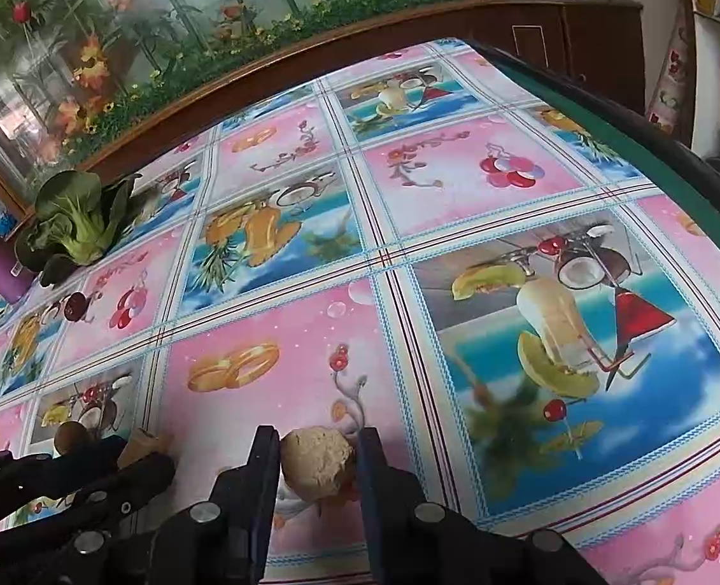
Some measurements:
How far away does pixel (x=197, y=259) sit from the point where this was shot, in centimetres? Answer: 27.0 cm
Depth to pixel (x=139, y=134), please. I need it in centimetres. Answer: 101.1 cm
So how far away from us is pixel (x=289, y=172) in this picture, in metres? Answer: 0.321 m
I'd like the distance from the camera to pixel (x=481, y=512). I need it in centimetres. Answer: 11.1 cm
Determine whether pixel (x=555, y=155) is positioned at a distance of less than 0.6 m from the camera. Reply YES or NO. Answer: YES
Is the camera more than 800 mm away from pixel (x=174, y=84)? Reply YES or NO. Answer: YES
